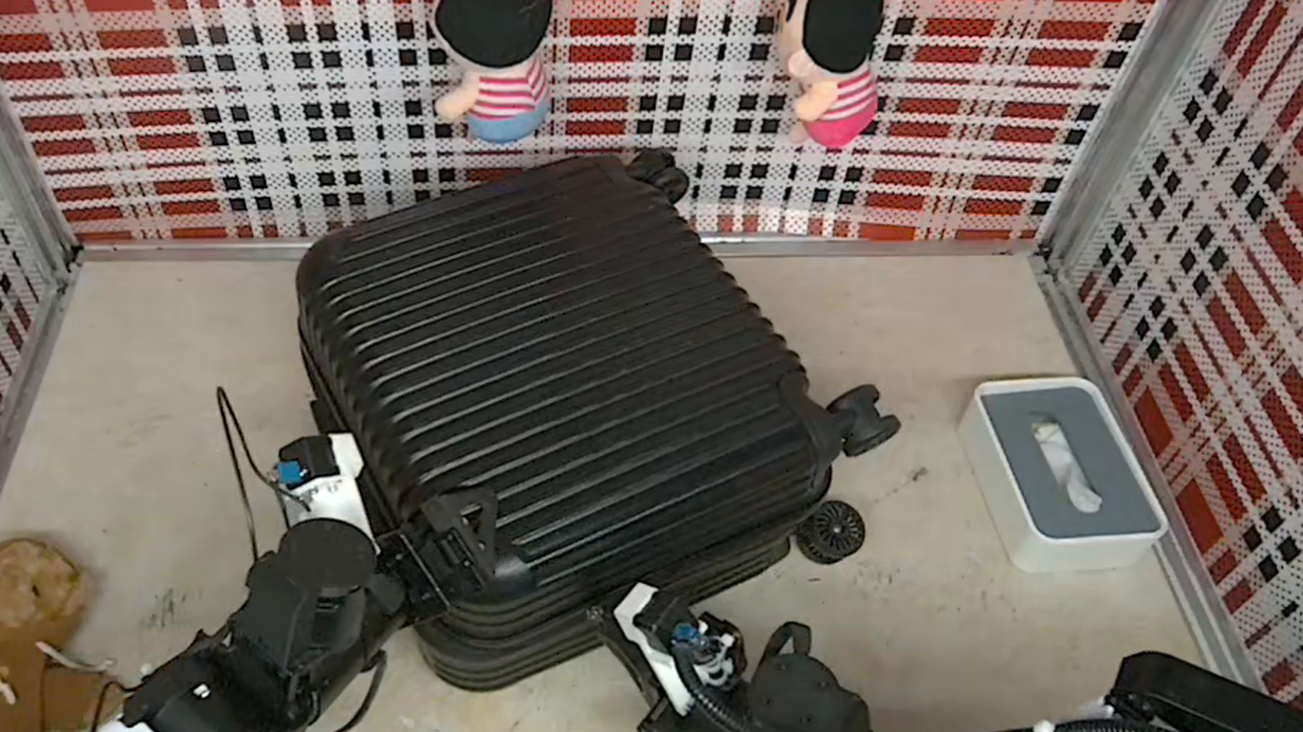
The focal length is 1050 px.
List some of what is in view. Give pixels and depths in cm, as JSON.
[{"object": "doll with pink skirt", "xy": [834, 16], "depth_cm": 97.6}, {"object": "doll with blue shorts", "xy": [489, 12], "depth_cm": 93.9}]
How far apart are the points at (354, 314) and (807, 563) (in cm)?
47.4
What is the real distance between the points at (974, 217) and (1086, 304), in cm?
16.3
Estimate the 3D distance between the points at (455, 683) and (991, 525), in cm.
53.0
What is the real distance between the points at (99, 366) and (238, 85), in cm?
33.8
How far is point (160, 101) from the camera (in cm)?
112.8
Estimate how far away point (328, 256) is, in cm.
92.6
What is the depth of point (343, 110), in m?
1.154
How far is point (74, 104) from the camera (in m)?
1.123
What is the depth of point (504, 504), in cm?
77.1
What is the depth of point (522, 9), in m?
0.943
